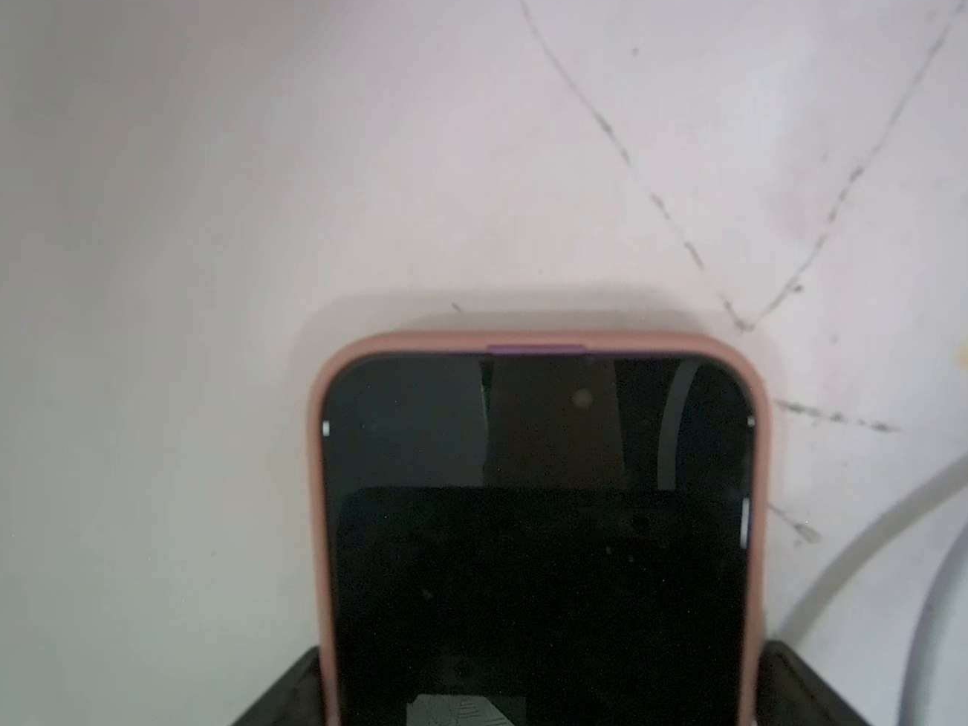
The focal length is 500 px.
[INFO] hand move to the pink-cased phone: Left 0.023 metres, up 0.058 metres and forward 0.011 metres.
